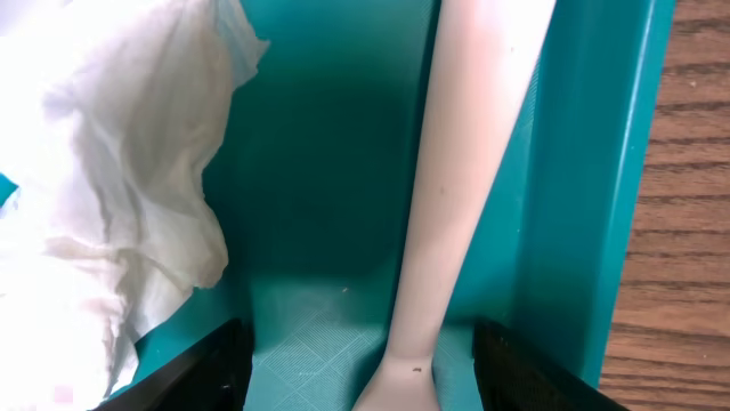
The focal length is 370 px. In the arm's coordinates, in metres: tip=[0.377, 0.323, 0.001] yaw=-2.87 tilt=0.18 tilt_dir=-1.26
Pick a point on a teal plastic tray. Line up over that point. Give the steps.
Teal plastic tray: pixel (308, 176)
Spot straight below the gripper: (361, 336)
Offset right in the picture ≈ -0.013 m
Offset up in the picture ≈ 0.042 m
Picture right, in the arm's axes = (cos(yaw), sin(yaw)) = (cos(-2.87), sin(-2.87)) = (-0.963, -0.268)
Picture up, in the arm's axes = (-sin(yaw), cos(yaw)) = (0.268, -0.963)
Move = offset right × picture right + offset up × picture up = -0.013 × (-0.963, -0.268) + 0.042 × (0.268, -0.963) = (0.024, -0.037) m
New position = tip + move = (0.377, 0.323) + (0.024, -0.037) = (0.401, 0.286) m
Distance to move = √(0.024² + (-0.037)²) = 0.044 m
Lined up to begin with (within 0.02 m)? 0.044 ≥ 0.02, so no
